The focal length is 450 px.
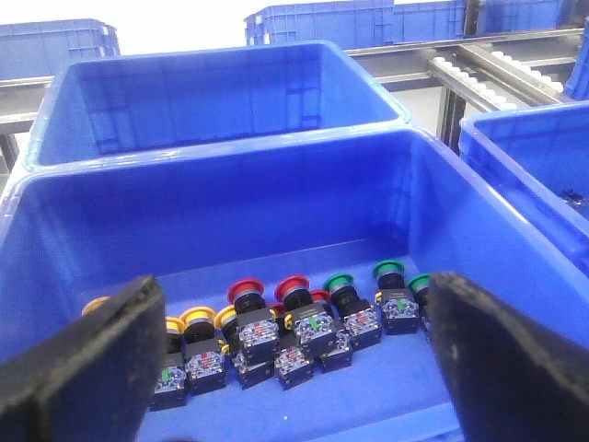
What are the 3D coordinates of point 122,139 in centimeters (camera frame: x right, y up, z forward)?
(-28.9, 10.3, 76.1)

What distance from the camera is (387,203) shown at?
0.56 meters

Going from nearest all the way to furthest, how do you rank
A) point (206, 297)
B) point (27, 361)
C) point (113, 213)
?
1. point (27, 361)
2. point (113, 213)
3. point (206, 297)

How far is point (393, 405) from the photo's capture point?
0.42 metres

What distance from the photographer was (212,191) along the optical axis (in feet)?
1.59

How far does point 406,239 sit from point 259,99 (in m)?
0.37

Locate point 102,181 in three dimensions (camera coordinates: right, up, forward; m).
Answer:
(-0.189, 0.018, 0.446)

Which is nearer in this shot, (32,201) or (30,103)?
(32,201)

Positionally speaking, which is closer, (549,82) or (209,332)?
(209,332)

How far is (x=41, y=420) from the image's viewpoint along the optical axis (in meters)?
0.06

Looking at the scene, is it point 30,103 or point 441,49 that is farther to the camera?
point 441,49

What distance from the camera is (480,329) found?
8.4 cm

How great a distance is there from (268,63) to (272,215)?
0.33 m

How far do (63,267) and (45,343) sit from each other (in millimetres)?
454

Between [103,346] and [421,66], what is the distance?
1.27 meters

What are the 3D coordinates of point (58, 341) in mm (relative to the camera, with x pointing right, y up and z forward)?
(-38, -22, 73)

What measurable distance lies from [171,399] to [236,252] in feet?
0.61

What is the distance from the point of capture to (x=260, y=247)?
21.72 inches

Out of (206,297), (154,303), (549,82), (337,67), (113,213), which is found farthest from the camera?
(549,82)

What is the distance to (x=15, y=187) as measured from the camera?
0.42m

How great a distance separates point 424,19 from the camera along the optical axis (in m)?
1.89

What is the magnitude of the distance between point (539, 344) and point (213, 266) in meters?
0.50

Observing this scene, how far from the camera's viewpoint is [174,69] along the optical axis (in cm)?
72.1
